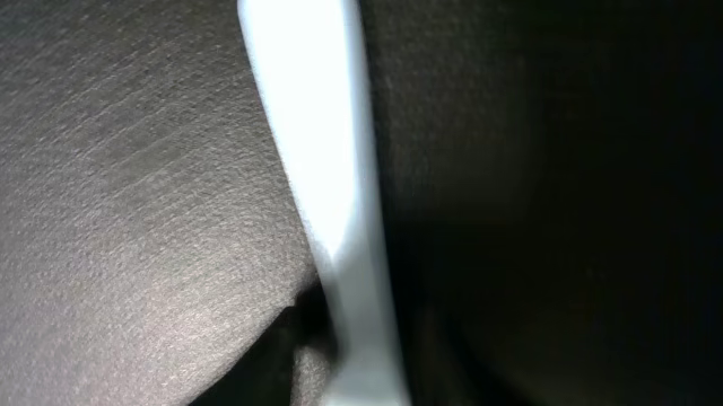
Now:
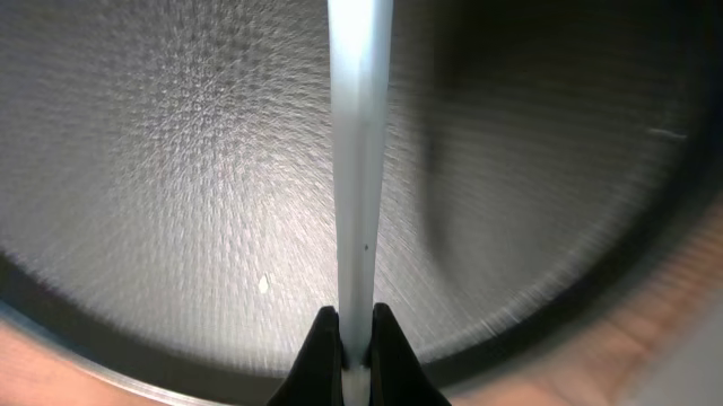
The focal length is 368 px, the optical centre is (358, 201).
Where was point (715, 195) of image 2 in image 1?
out of view
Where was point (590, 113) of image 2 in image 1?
[540, 349]
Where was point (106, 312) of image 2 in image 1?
out of view
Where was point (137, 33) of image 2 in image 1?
out of view
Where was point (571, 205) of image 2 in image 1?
out of view
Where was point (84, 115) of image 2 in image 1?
out of view
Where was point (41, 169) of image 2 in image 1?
out of view
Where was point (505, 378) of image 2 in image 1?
out of view
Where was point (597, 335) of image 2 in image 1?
out of view
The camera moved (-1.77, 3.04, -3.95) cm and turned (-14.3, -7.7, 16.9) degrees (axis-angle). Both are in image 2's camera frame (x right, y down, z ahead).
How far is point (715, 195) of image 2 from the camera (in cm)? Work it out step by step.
Same point in image 1: out of view, so can't triangulate
Depth by eye ~ 14.0 cm
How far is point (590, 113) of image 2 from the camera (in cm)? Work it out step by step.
Same point in image 1: (540, 349)
Lens distortion: small
Corrected for the turn = (540, 349) rotated by (14.3, 7.7, -16.9) degrees = (619, 192)
Disparity in y = 192 - 113 = 79 px
Pixels from centre = 192 - 201 = -9 px
Depth = (focal length * move down - pixels from centre * move ahead) / disparity = (368 * 3.04 - (-9) * (-3.95)) / 79 = (1118.72 - 35.55) / 79 = 1083.17 / 79 = 13.7 cm
